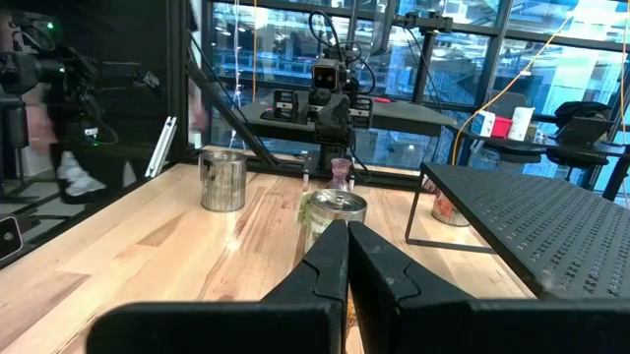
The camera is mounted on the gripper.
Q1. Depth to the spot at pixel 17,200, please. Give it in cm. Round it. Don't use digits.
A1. forty-eight centimetres

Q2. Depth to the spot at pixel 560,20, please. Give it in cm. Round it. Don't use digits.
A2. three hundred three centimetres

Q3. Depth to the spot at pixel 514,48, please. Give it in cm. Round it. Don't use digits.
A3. three hundred seventeen centimetres

